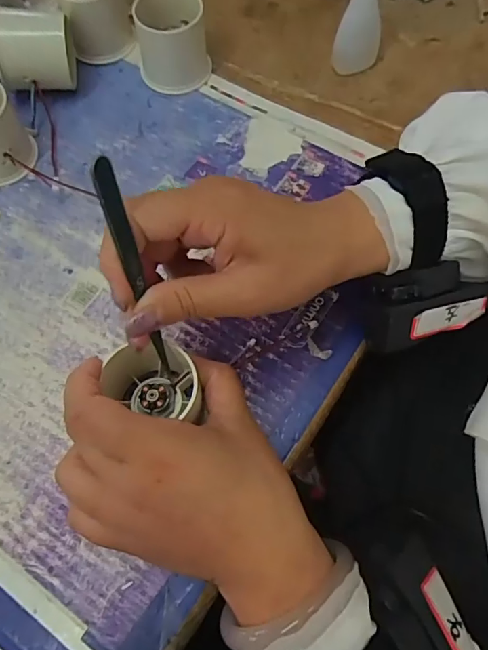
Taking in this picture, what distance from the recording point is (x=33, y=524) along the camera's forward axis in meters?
0.25

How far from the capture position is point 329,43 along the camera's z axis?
1.302ft

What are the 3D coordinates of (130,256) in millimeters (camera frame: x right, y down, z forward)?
(-49, -29, 202)

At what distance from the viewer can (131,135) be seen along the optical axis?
14.23 inches

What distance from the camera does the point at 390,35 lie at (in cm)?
40.6

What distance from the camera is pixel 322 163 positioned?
0.35 meters

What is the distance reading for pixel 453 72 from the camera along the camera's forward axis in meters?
0.39

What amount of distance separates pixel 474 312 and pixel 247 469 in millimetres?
158

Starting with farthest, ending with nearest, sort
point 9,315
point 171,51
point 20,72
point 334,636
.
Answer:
1. point 171,51
2. point 20,72
3. point 9,315
4. point 334,636

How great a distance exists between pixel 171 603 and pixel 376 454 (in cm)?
14.9

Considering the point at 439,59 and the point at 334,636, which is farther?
the point at 439,59

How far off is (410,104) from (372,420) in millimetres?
243

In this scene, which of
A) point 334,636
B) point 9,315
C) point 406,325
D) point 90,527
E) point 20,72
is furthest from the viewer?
point 20,72

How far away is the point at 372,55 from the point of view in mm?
376

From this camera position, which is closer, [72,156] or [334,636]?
[334,636]

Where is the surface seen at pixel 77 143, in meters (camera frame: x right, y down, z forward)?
(-0.126, -0.137, 0.360)

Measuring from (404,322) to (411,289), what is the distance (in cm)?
1.8

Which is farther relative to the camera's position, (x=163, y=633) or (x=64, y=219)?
(x=64, y=219)

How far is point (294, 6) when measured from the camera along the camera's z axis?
421 mm

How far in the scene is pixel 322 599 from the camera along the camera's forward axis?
201 millimetres

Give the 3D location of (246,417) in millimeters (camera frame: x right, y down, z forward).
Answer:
(1, 47, 240)

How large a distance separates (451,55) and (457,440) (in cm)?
30.8

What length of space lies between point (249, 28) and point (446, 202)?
267mm
